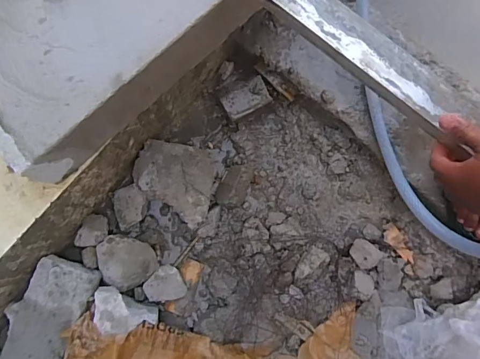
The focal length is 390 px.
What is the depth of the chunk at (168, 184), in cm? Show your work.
Opposite edges: (139, 152), (210, 202)
Real size ≈ 15.3 cm
Size in the image = √((210 − 139)² + (202 − 152)²) = 87 px
Depth = focal length × real size / size in the image = 390 × 15.3 / 87 = 68.6 cm
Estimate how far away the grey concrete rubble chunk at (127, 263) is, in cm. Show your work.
Opposite edges: (97, 263), (158, 263)
Real size ≈ 10.5 cm
Size in the image = 158 − 97 = 61 px
Depth = focal length × real size / size in the image = 390 × 10.5 / 61 = 67.1 cm
